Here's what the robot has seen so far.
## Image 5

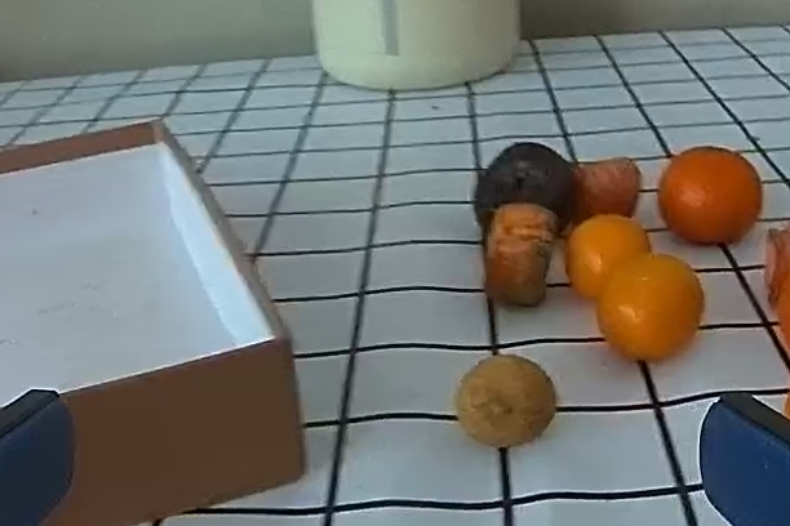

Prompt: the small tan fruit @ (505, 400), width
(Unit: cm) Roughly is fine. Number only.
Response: 3

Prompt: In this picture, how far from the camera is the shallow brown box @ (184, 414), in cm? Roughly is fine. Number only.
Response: 24

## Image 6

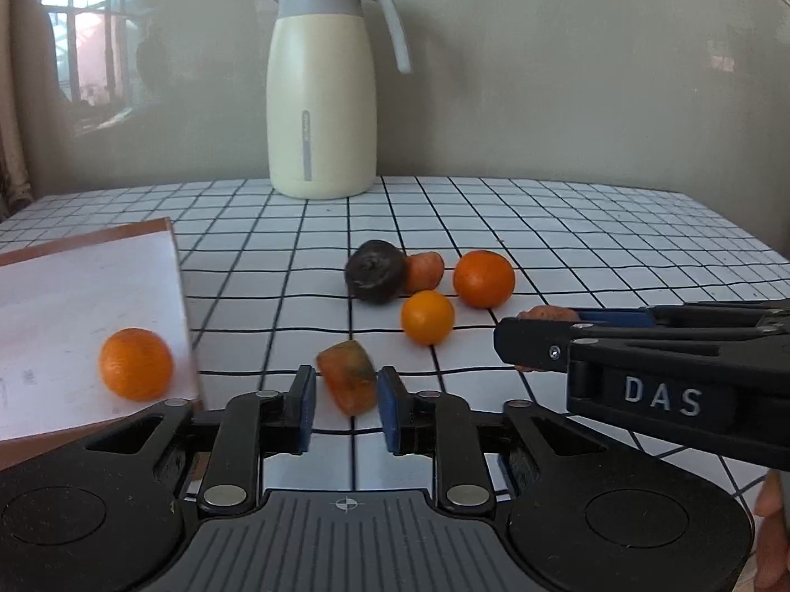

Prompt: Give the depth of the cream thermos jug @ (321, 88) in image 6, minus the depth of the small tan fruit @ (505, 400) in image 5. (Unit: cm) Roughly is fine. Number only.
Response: 16

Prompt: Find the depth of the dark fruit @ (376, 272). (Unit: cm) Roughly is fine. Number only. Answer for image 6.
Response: 27

